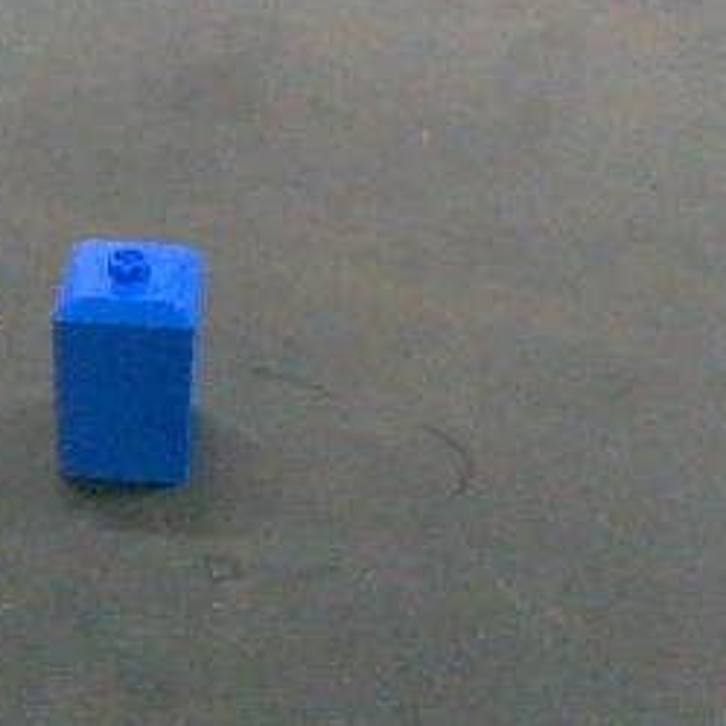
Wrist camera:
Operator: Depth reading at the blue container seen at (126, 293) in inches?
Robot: approximately 14.6 inches
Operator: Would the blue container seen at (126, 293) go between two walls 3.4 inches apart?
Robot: yep
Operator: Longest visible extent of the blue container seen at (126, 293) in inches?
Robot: approximately 3.1 inches
